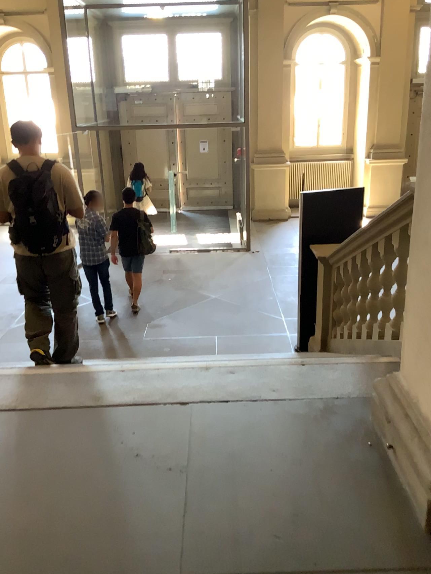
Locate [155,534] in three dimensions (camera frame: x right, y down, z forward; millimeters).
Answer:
(-211, 870, 1912)

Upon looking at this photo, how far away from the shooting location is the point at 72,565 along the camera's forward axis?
71.2 inches

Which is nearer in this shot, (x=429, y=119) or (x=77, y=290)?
(x=429, y=119)

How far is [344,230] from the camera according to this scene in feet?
15.6

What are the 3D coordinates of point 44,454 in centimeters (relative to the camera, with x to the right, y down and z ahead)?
(-74, 73, 236)

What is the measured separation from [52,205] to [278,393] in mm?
1756

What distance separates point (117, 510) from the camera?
203cm

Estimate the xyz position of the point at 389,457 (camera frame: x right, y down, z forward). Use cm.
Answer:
(72, 70, 224)

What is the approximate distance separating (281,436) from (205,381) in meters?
0.62

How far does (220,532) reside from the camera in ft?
6.26

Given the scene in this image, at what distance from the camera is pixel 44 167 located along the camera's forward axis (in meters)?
3.31

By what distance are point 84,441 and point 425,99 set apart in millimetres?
1999

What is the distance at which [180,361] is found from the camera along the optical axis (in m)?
3.18

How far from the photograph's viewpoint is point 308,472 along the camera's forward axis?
2196 mm

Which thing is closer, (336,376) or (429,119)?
(429,119)

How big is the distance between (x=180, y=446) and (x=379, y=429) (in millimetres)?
872

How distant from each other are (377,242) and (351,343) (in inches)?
28.9

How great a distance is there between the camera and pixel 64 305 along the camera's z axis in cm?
374

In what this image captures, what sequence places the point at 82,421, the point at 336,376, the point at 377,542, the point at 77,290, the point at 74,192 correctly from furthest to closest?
the point at 77,290 → the point at 74,192 → the point at 336,376 → the point at 82,421 → the point at 377,542

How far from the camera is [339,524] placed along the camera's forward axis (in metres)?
1.93

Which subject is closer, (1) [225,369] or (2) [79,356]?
(1) [225,369]

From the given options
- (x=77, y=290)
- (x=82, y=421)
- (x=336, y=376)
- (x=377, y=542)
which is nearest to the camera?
(x=377, y=542)

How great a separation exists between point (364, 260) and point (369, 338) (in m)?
0.57
